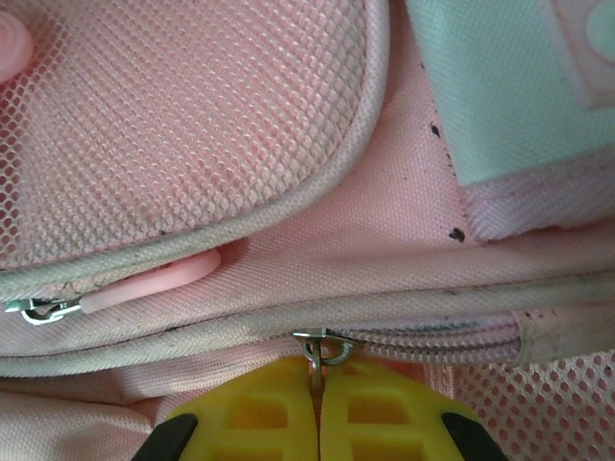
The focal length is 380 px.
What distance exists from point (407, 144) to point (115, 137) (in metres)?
0.061

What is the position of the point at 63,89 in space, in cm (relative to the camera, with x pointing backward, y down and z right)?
(-8.4, -3.2, -5.4)

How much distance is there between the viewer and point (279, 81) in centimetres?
7.6

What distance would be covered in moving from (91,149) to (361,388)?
7.4 cm

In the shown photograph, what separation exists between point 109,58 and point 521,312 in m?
0.098

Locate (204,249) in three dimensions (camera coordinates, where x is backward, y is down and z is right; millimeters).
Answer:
(-73, 3, -20)

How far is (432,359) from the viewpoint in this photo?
7.2cm

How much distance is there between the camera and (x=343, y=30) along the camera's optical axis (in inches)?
2.90

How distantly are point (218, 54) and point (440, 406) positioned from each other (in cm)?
8.0

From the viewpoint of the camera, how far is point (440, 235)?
74 mm

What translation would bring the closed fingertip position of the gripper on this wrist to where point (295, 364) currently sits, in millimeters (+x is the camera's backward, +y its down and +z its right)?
(11, -6, -5)

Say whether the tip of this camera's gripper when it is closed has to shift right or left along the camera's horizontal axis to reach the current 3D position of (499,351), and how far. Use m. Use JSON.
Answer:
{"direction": "right", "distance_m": 0.033}

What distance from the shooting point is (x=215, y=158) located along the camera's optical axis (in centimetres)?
7.4

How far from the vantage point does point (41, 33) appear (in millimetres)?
85

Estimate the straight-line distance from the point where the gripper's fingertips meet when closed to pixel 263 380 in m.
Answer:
0.022

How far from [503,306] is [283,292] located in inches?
1.58

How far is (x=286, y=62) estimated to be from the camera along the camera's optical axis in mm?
76

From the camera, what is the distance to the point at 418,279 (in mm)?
70

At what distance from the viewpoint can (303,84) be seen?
0.074 meters

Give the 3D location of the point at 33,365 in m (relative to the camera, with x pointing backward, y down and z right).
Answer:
(-0.080, 0.028, -0.059)

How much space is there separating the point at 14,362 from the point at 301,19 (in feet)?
0.311
